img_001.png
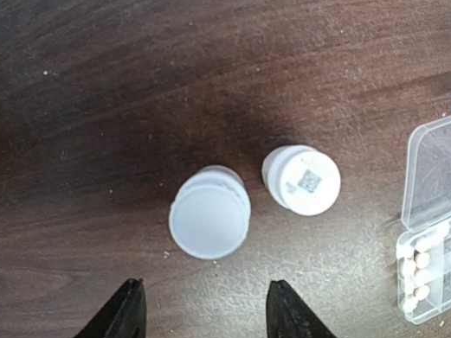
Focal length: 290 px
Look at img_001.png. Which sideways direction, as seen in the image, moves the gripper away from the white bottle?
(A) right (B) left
B
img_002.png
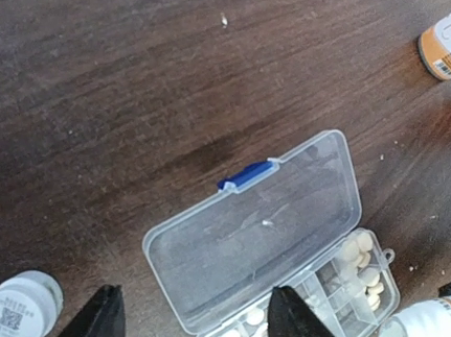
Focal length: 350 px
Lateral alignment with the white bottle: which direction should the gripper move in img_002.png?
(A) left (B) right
B
